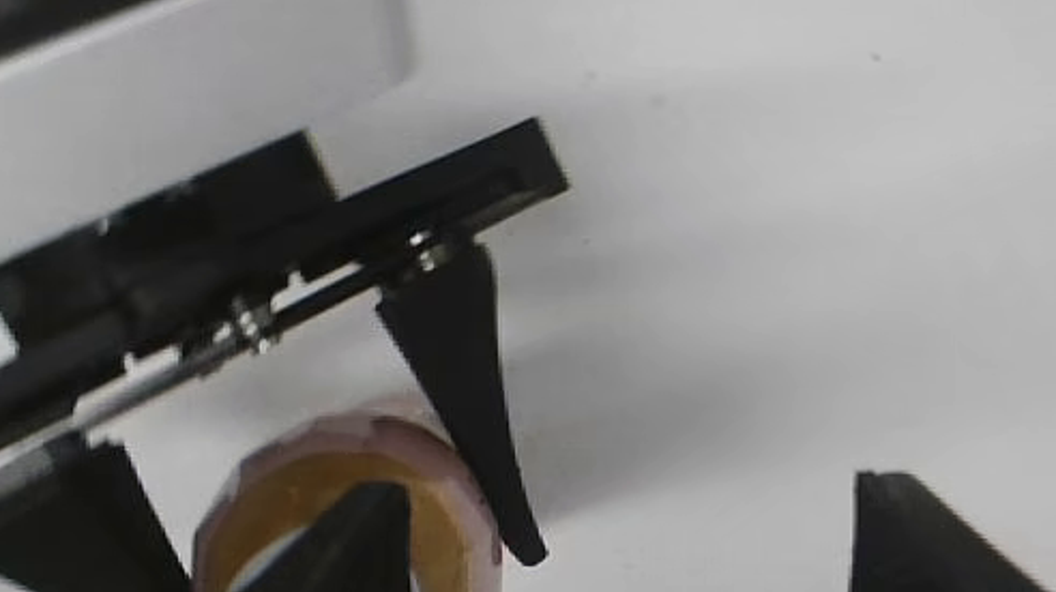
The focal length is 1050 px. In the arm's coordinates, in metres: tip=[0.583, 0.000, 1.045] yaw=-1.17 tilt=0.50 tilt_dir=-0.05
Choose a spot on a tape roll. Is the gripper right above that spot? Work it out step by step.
Tape roll: pixel (312, 470)
Going straight down, the gripper lands at: (505, 459)
Offset right in the image ~ -0.040 m
Offset up in the image ~ 0.000 m
Image right, in the arm's axes = (cos(yaw), sin(yaw)) = (cos(-1.17), sin(-1.17)) = (0.390, -0.921)
Image up, in the arm's axes = (-sin(yaw), cos(yaw)) = (0.921, 0.390)
Move = offset right * image right + offset up * image up = -0.040 * (0.390, -0.921) + 0.000 * (0.921, 0.390) = (-0.016, 0.037) m
Target = tip + move = (0.583, 0.000) + (-0.016, 0.037) = (0.567, 0.037) m
Distance to move = sqrt((-0.016)**2 + 0.037**2) = 0.040 m
Lined up (within 0.02 m)? 0.040 >= 0.02, so no
